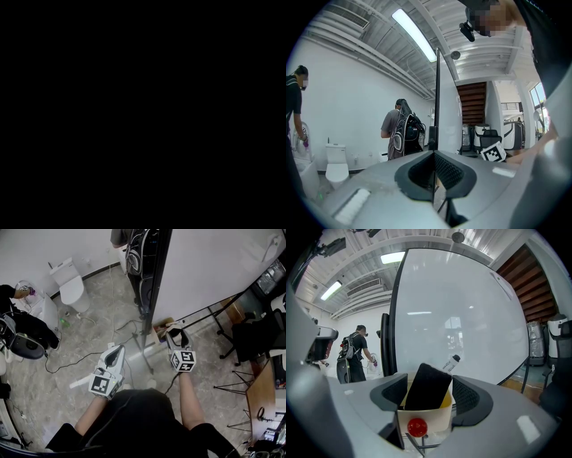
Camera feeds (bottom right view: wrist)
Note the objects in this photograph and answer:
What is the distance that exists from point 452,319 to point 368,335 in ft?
8.556

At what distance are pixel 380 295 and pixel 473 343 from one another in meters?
2.407

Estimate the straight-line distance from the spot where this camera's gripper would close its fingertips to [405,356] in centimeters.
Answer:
9.0

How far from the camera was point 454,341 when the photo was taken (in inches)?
7.64

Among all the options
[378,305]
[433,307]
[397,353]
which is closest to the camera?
[397,353]

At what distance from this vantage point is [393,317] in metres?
0.176

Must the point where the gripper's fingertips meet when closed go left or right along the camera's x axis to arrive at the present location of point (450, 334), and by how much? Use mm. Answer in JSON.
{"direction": "right", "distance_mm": 69}

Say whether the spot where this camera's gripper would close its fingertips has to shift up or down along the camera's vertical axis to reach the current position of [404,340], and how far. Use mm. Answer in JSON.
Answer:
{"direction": "up", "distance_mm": 60}

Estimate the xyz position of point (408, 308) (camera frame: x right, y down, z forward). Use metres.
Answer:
(-0.063, -0.102, 0.185)

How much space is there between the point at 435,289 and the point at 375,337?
239.0 cm

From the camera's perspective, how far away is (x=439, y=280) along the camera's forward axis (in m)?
0.206

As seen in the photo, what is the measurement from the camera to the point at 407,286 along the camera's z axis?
0.622 feet

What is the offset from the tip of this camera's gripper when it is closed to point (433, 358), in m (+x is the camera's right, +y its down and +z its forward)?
(0.017, -0.008, 0.076)

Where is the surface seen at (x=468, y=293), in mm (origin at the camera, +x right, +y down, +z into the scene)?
(160, -205, 219)

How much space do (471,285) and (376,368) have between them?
2162 mm

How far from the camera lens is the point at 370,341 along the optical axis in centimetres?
176.2

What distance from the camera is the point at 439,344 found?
0.188 metres

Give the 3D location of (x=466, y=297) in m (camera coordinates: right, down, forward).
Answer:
(0.142, -0.175, 0.214)

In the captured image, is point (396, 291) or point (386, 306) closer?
point (396, 291)

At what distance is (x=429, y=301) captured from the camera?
195 millimetres

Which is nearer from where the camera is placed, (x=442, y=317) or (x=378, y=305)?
(x=442, y=317)

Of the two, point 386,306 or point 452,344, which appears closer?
point 452,344

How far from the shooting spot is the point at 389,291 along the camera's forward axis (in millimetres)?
1465

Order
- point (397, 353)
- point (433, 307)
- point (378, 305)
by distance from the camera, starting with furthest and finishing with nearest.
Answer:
1. point (378, 305)
2. point (433, 307)
3. point (397, 353)

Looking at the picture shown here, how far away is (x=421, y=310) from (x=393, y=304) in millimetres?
93

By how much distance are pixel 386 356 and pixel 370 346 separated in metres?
2.362

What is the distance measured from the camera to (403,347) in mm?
175
